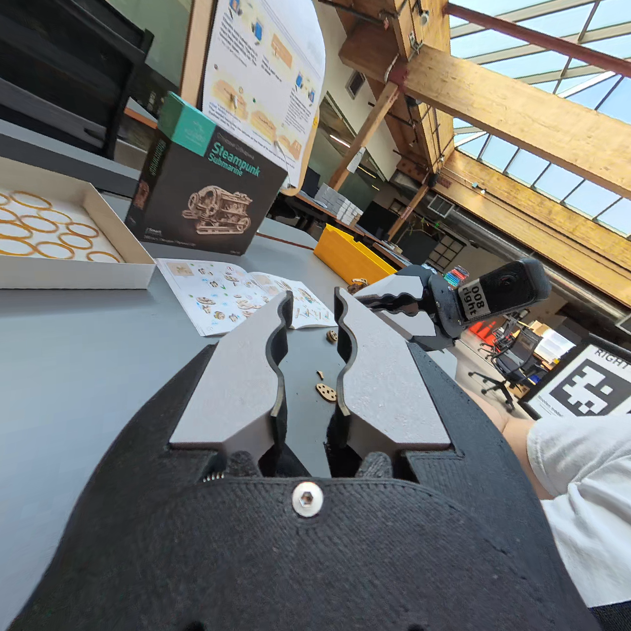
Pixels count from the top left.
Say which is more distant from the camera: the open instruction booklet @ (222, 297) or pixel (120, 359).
The open instruction booklet @ (222, 297).

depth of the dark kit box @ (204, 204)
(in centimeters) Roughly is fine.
Roughly 37 centimeters.

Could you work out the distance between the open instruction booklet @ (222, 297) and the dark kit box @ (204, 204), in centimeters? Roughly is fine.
Roughly 14 centimeters.

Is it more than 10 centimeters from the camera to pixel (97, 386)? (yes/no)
Yes.

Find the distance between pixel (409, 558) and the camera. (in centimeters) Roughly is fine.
Roughly 4 centimeters.

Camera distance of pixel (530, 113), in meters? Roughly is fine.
Roughly 3.55 meters.

